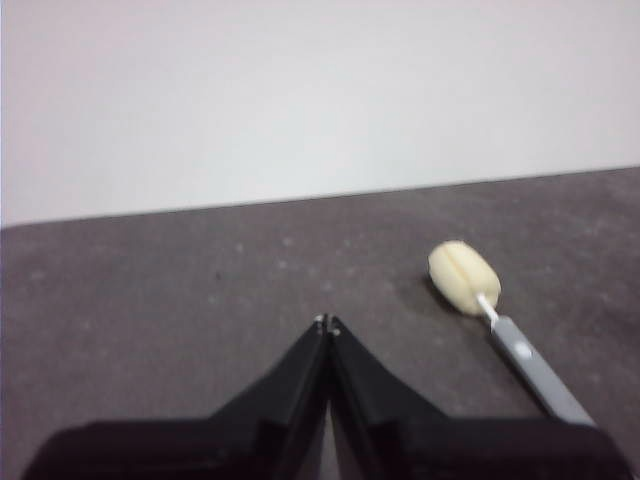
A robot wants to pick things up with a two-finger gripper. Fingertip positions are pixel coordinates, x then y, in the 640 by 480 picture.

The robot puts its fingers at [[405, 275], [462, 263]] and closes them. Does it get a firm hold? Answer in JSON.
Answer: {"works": false, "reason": "off_balance"}

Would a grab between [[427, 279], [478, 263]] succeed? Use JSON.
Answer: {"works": false, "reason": "off_balance"}

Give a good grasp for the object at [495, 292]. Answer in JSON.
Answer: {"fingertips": [[466, 324], [507, 314]]}

